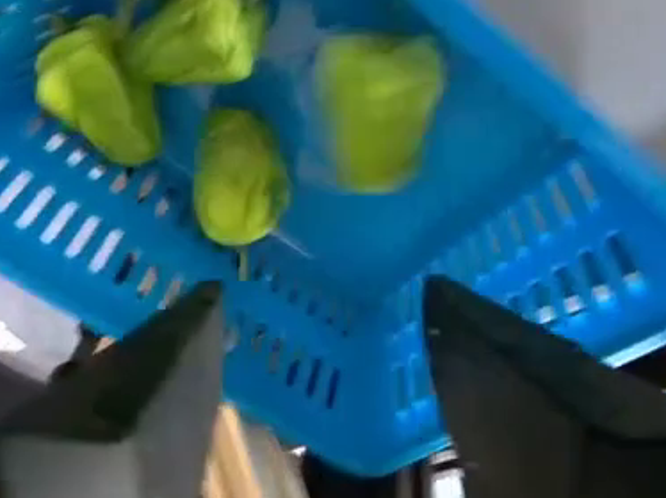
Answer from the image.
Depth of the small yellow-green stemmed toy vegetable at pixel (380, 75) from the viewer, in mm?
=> 135 mm.
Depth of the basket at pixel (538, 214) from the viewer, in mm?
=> 160 mm.
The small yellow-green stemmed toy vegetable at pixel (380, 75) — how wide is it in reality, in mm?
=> 26 mm.
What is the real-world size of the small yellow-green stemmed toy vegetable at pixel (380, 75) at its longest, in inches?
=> 1.6 in.
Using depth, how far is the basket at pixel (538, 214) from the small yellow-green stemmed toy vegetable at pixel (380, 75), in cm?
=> 6.3 cm.
